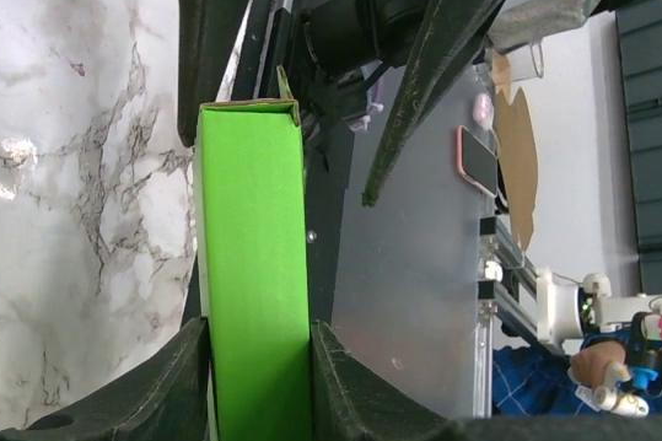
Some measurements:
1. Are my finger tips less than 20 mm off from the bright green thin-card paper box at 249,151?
No.
